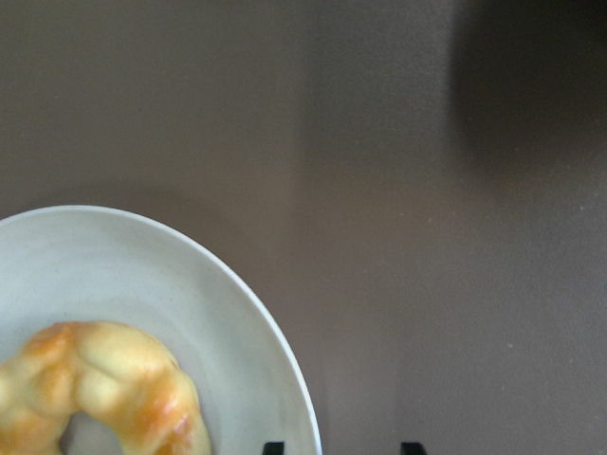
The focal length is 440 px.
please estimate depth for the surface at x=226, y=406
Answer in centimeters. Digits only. 18.1
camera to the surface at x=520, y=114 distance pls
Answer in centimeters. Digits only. 16.7
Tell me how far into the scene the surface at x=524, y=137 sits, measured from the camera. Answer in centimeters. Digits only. 16.7
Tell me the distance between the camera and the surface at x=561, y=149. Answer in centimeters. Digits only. 16.4
